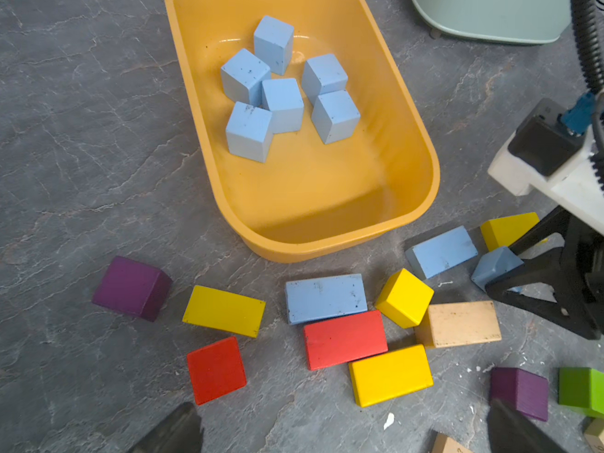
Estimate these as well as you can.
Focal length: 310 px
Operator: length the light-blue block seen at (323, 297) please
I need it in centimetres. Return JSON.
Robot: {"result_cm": 6.0}
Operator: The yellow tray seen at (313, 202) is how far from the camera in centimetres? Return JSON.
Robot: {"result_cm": 26.9}
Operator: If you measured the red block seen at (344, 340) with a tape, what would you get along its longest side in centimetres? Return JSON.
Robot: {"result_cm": 5.9}
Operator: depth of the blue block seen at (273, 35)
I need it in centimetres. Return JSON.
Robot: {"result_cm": 28.1}
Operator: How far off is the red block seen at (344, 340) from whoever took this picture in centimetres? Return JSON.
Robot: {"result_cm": 22.6}
